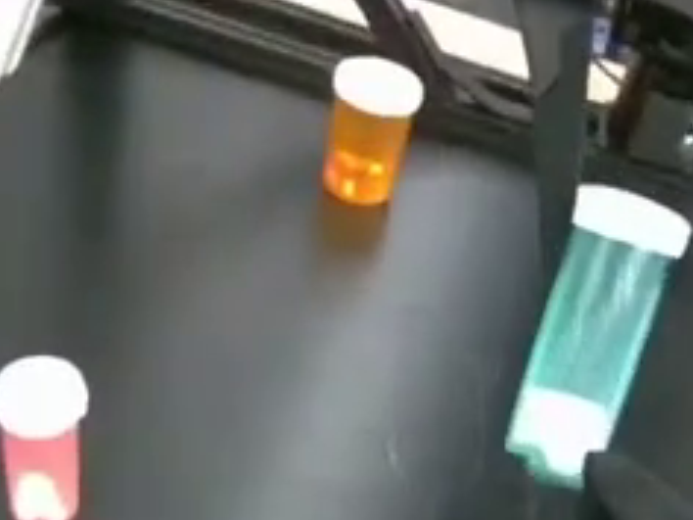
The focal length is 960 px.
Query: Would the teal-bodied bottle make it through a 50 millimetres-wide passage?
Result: yes
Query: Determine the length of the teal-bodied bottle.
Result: The longest visible dimension of the teal-bodied bottle is 64 millimetres.
